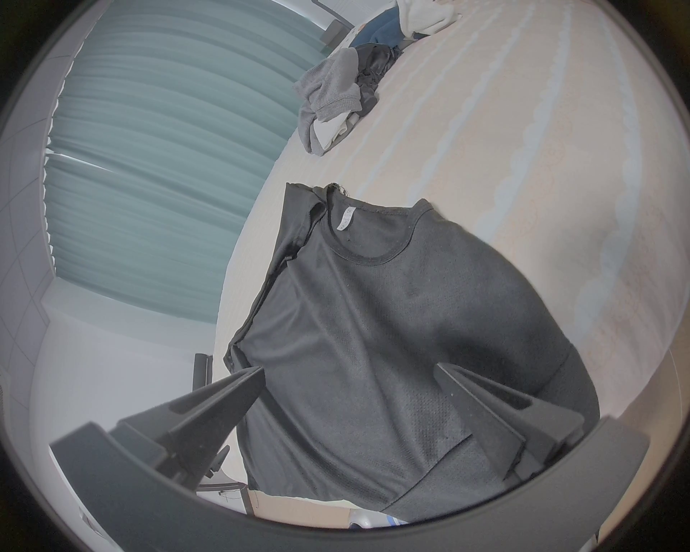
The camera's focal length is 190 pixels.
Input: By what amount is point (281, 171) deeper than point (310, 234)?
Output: 449 mm
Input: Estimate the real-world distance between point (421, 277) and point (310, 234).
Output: 184 mm
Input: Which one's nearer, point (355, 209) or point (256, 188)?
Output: Point (355, 209)
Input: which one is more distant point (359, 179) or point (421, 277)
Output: Point (359, 179)
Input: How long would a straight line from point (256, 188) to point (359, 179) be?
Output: 1529 mm
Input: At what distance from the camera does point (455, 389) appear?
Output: 68 mm
